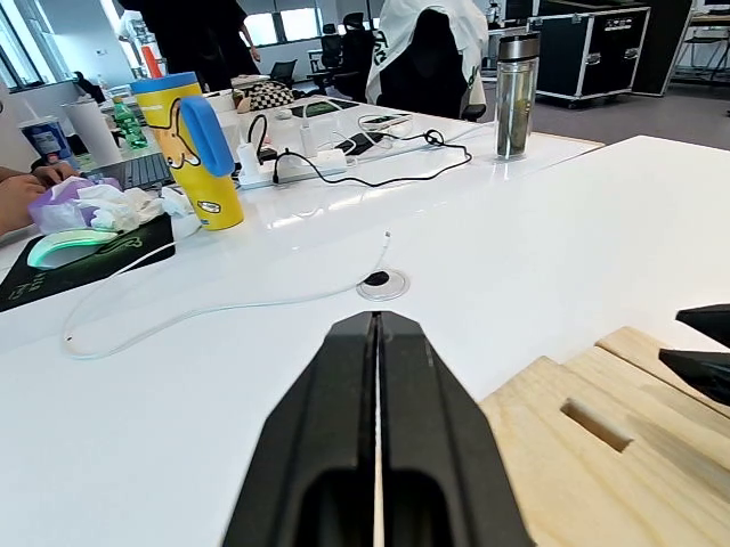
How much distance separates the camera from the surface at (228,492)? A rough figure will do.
approx. 8 inches
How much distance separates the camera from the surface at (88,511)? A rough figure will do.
approx. 8 inches
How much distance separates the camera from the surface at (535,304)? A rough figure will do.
approx. 12 inches
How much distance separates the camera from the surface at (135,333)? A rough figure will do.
approx. 13 inches
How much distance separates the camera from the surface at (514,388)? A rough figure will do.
approx. 9 inches
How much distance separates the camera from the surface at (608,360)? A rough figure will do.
approx. 9 inches
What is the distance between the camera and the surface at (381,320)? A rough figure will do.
approx. 4 inches
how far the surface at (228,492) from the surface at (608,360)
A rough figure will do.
approx. 10 inches
